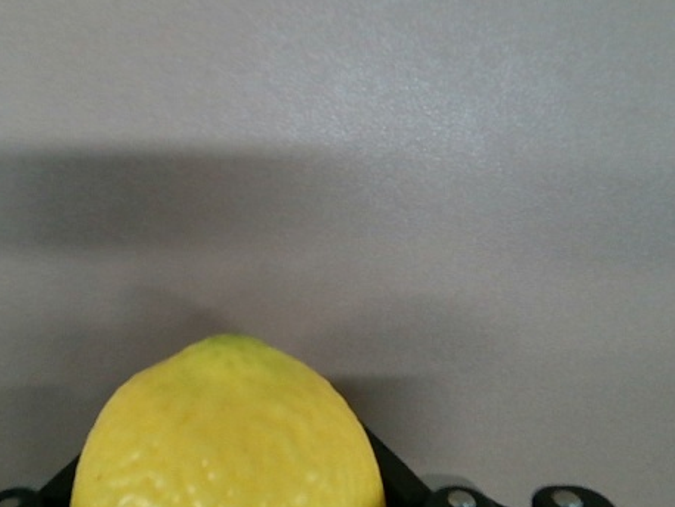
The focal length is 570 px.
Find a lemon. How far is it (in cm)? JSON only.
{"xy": [226, 463], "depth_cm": 9.6}
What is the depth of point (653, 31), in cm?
15.1
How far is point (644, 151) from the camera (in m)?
0.154
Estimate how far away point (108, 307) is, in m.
0.158
